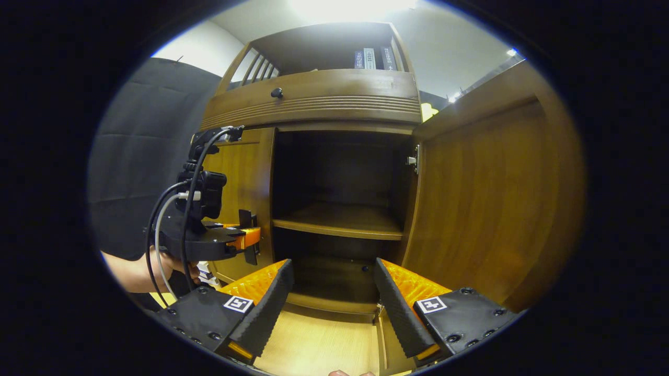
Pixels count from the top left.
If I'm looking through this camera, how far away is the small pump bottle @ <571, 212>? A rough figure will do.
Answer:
Not found.
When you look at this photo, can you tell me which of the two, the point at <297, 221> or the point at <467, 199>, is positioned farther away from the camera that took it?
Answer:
The point at <297, 221>.
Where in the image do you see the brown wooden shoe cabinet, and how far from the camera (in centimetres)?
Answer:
<334, 104>, 28cm
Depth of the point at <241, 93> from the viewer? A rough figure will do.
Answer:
31cm.
